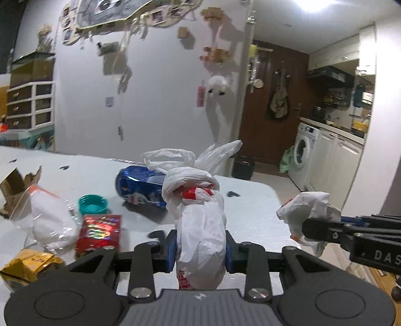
Between the shiny red foil packet located at (100, 233) and the teal plastic bottle cap located at (92, 203), the distance is 10.5cm.
The depth of the shiny red foil packet located at (100, 233) is 20.6cm.
Along the camera's viewing axis, pixel (70, 79) is 97.2cm out.
When the white tabletop located at (248, 196) and the teal plastic bottle cap located at (92, 203) are compared by distance to the camera, the closer is the teal plastic bottle cap.
The camera depth at pixel (207, 178) is 16.5cm.
Pixel (349, 188) lies at roughly 133.8cm from the camera.
